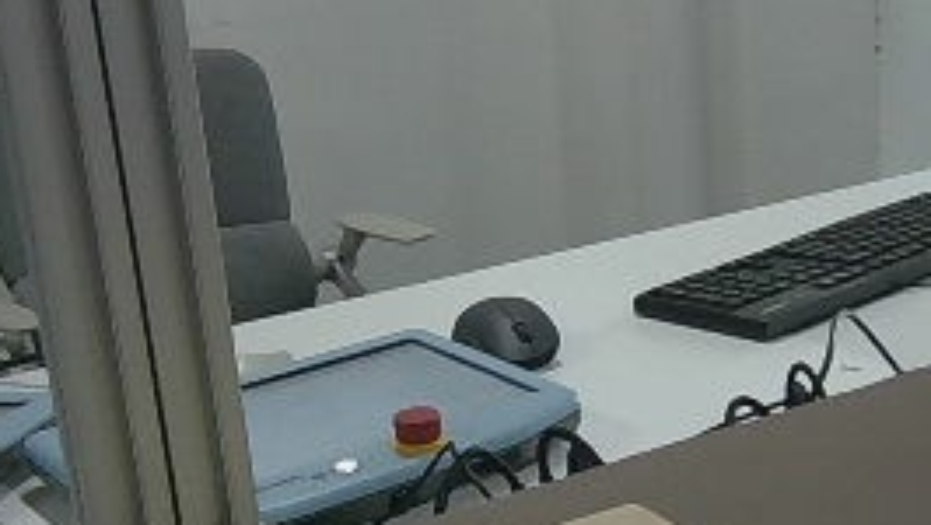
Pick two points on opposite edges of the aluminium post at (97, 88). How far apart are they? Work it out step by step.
Real size ~ 6.2 cm
Edge pixels: (8, 102), (195, 73)
Size in the image = sqrt((195 - 8)**2 + (102 - 73)**2) = 189 px
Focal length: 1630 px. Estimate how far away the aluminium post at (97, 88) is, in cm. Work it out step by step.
Depth = focal length * real size / size in the image = 1630 * 6.2 / 189 = 53.5 cm
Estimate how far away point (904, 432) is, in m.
0.743
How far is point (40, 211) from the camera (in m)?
0.540
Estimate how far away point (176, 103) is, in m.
0.556
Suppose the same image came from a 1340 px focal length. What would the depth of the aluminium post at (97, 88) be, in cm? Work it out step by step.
Depth = focal length * real size / size in the image = 1340 * 6.2 / 189 = 44.0 cm
